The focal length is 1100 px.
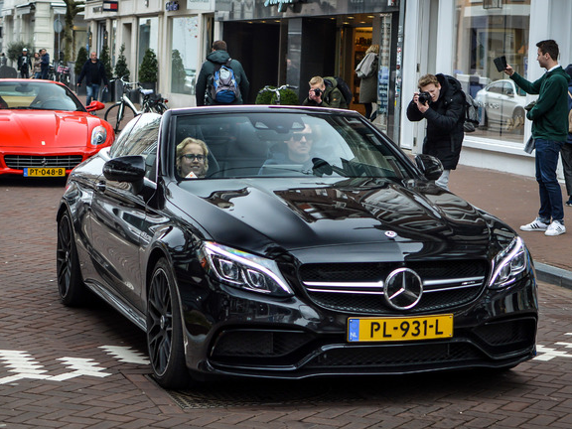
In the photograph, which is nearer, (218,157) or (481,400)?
(481,400)

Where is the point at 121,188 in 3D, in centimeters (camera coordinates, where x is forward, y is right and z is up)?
(643, -96, 15)

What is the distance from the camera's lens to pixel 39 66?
49999 millimetres

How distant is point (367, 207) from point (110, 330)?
7.04ft

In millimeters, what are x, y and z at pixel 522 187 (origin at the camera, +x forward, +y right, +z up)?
(15995, 3447, 397)

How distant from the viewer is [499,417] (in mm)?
4826

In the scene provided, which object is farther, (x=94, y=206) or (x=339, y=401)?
(x=94, y=206)

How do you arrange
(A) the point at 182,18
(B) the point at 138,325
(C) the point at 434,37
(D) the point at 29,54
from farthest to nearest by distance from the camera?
(D) the point at 29,54, (A) the point at 182,18, (C) the point at 434,37, (B) the point at 138,325

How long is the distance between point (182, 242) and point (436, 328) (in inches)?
48.5

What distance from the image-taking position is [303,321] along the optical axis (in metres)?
4.72

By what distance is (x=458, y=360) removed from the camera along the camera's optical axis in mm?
5043

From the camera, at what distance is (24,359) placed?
5.91 metres

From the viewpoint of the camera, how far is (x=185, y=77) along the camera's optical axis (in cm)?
3791

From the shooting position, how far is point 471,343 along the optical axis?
499 cm

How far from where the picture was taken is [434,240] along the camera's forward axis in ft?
16.4

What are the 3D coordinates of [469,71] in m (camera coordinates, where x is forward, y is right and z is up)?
(20.17, 3.36, 2.63)

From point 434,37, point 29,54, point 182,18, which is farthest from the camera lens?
point 29,54

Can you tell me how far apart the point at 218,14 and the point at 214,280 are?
30.4 m

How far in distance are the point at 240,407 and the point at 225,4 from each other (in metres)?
30.0

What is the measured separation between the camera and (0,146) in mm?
14534

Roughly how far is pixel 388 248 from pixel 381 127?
19558mm

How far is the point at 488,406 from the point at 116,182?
8.96 feet
